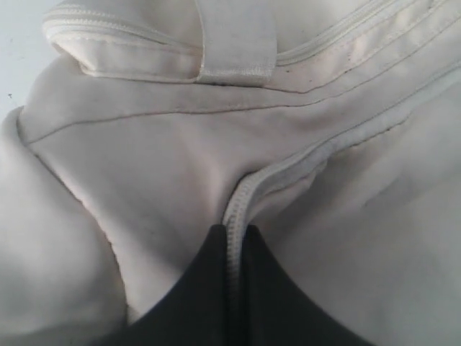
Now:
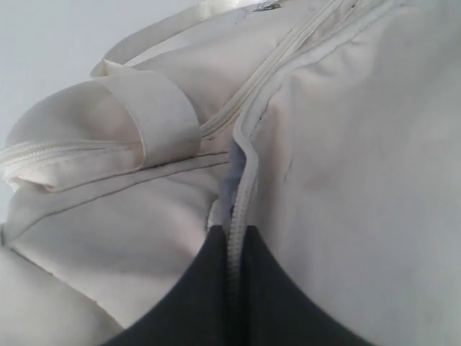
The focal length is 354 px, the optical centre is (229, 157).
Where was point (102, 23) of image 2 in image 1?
out of view
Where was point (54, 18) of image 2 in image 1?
out of view
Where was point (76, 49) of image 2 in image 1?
out of view
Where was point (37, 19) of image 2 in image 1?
out of view
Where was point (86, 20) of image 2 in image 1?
out of view
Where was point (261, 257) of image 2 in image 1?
on the gripper
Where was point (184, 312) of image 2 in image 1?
on the gripper
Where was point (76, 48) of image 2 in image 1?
out of view
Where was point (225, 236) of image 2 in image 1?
on the gripper
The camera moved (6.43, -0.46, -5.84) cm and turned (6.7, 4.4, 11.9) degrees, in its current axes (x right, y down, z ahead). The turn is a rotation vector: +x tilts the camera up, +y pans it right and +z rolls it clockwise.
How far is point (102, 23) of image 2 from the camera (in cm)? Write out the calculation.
Match in image 1: out of view, so can't triangulate
Estimated depth: about 40.0 cm
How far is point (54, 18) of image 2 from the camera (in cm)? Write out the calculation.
Match in image 1: out of view, so can't triangulate
Estimated depth: about 38.5 cm
